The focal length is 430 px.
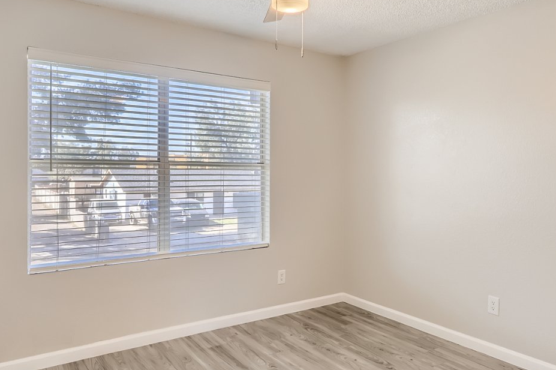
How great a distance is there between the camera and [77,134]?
299 centimetres

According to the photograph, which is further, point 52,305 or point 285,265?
point 285,265

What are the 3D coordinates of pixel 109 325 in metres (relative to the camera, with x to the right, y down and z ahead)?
(-1.18, 0.99, 3.17)

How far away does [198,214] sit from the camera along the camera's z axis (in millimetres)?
3553

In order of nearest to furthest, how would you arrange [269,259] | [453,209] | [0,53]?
[0,53], [453,209], [269,259]

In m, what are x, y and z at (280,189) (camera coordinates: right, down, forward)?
(0.04, 0.04, 3.93)

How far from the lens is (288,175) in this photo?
3978 mm

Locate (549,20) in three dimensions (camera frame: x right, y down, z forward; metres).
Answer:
(1.74, -1.05, 2.63)

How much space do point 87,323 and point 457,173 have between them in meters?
2.89

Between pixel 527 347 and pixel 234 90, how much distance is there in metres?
2.90

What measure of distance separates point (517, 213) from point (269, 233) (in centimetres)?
201

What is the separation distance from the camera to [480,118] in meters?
3.07

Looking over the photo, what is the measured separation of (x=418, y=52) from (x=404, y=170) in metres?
1.00

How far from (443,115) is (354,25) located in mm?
997

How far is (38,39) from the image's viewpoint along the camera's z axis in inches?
113

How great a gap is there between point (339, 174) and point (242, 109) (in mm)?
1234

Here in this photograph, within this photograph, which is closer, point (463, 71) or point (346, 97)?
point (463, 71)

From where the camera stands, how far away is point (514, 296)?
9.42 ft

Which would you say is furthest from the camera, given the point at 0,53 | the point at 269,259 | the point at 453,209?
the point at 269,259

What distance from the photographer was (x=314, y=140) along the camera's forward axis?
414 cm

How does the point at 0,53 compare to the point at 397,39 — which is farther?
the point at 397,39

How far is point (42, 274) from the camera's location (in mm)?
2925

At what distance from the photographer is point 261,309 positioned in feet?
12.6
